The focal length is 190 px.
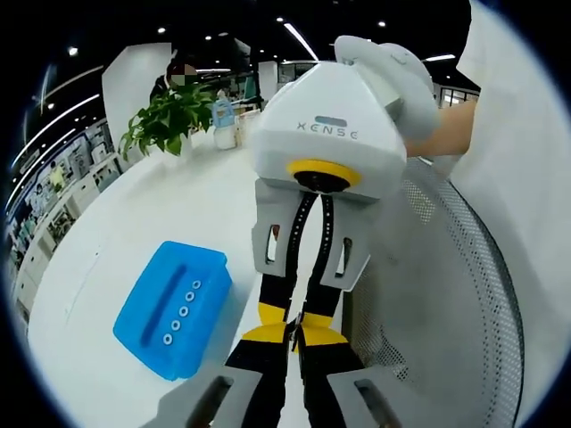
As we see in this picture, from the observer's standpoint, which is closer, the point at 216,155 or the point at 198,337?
the point at 198,337

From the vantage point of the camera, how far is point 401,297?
0.648 feet

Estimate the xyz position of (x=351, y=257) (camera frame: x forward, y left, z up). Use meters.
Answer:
(0.116, -0.036, -0.017)

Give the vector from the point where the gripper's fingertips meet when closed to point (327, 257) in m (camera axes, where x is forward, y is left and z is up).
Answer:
(0.002, -0.017, 0.042)

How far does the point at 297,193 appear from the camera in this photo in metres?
0.115

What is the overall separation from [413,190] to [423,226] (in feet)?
0.178

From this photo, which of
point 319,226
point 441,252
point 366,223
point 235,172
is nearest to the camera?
point 366,223

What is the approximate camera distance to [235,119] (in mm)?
591

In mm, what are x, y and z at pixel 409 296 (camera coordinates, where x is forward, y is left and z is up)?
(187, -136, -79)

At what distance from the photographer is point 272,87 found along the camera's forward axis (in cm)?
436.5

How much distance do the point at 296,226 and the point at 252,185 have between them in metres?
0.351

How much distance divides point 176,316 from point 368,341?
256 millimetres

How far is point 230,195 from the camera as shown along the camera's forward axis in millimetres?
408

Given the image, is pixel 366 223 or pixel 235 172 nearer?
pixel 366 223

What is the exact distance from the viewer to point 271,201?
0.384ft

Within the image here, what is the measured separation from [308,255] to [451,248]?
197mm

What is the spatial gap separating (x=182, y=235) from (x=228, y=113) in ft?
1.671

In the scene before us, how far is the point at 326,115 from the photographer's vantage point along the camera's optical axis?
4.9 cm

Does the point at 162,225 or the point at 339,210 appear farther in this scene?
the point at 162,225

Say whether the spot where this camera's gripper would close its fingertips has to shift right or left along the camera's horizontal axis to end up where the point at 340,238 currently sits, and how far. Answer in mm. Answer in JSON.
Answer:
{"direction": "right", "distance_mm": 24}

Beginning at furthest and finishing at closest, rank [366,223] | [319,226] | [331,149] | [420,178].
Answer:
[319,226]
[420,178]
[366,223]
[331,149]

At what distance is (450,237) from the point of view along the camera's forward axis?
151mm

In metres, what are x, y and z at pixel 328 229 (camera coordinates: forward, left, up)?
(0.118, -0.021, 0.001)

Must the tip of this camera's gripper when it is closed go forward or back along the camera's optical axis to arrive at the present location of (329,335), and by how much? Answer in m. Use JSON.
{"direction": "back", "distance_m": 0.029}

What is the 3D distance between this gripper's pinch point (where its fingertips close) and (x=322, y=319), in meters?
0.015

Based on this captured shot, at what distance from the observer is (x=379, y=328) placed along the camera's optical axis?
0.198 m

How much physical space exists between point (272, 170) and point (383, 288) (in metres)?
0.225
